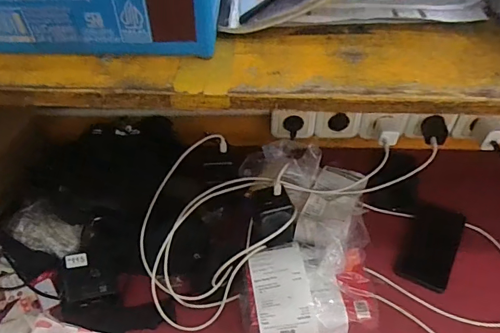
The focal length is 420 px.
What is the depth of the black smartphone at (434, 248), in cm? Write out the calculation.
Opposite edges: (443, 206), (417, 284)
True size parallel to the image plane ≈ 13.8 cm
Size in pixels = sqrt((443 - 417)^2 + (284 - 206)^2) = 82 px
Depth = focal length * true size / size in pixels = 420 * 13.8 / 82 = 70.7 cm
